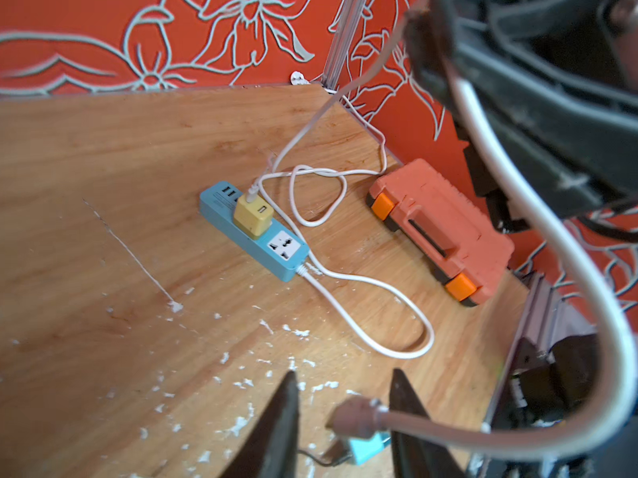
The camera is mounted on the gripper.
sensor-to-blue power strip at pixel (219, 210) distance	367 mm.
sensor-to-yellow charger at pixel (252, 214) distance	325 mm.
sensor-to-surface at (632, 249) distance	468 mm.
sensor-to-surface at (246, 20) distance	546 mm.
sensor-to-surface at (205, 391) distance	279 mm.
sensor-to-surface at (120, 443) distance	243 mm.
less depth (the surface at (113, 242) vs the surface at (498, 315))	The surface at (113, 242).
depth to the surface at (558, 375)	338 mm.
